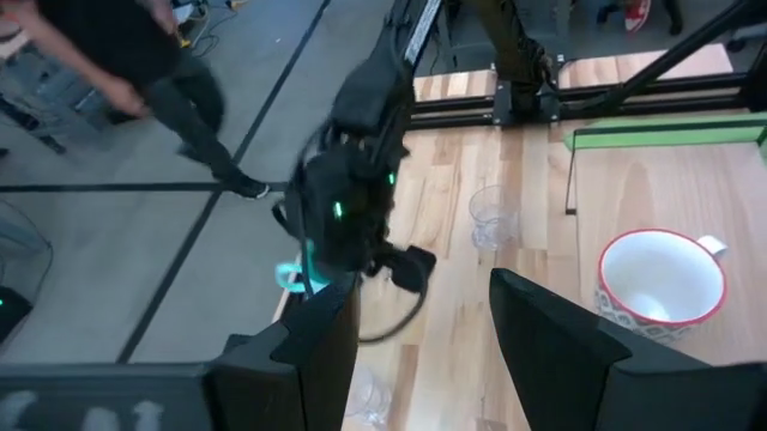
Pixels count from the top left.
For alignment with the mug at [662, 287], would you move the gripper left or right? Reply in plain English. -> Right, no doubt.
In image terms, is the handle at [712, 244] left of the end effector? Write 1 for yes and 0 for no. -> 0
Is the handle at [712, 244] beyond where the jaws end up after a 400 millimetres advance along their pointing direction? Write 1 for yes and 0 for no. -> 0
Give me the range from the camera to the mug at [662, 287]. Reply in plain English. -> About 315 millimetres from the camera.
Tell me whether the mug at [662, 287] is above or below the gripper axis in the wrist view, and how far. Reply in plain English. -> Nudge it 105 millimetres down.
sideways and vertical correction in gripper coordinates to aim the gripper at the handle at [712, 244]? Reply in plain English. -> Move the gripper 250 millimetres right and 69 millimetres down.
